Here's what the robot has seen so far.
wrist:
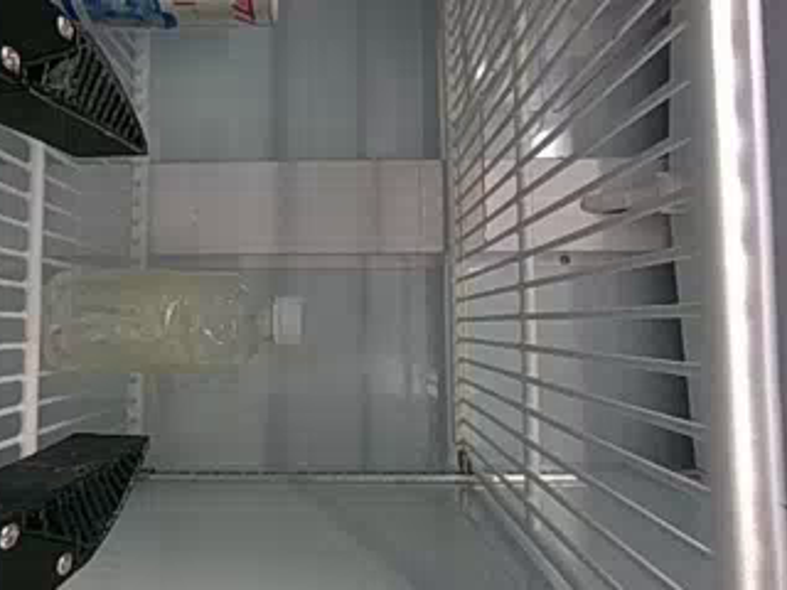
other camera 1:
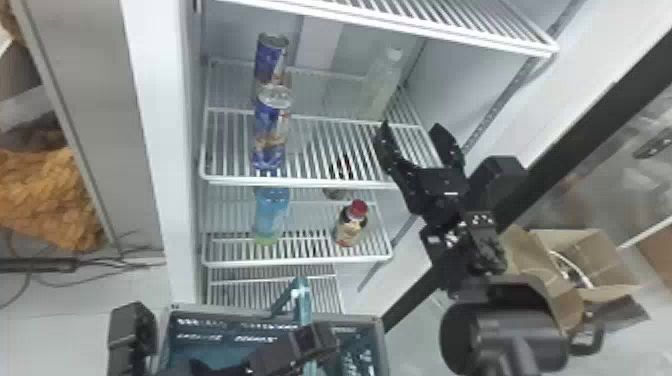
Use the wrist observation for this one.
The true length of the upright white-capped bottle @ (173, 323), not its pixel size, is 6 in.
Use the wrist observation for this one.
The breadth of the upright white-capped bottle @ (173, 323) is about 2 in.
